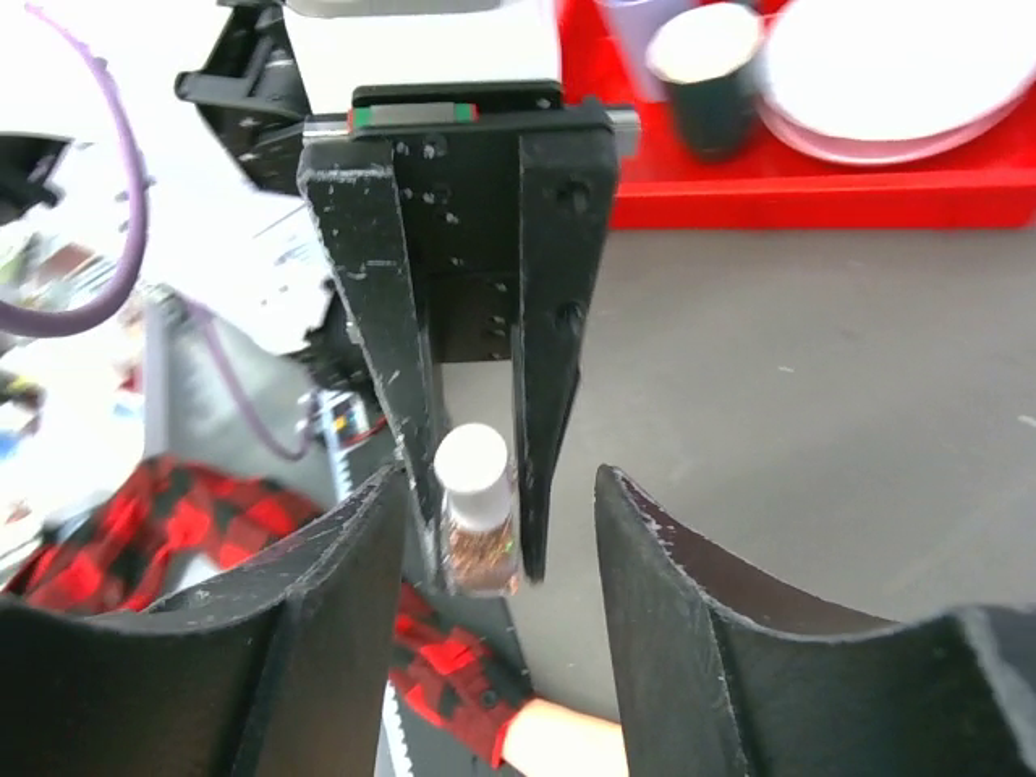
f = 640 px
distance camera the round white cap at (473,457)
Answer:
Depth: 5.6 inches.
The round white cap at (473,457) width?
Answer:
Close to 0.6 inches.
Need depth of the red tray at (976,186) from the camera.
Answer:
It's 16.8 inches away.
